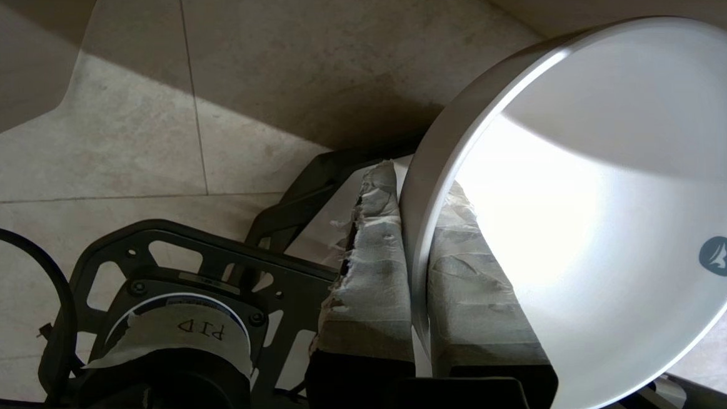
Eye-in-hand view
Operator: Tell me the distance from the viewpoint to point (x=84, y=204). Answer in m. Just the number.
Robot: 0.690
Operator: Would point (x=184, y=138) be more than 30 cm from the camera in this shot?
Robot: yep
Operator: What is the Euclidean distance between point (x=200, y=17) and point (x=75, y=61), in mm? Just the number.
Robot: 193
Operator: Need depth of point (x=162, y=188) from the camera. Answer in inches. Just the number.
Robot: 27.5
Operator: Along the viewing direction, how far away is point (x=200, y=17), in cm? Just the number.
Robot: 59.7
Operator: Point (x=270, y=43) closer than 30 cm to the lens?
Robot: nope
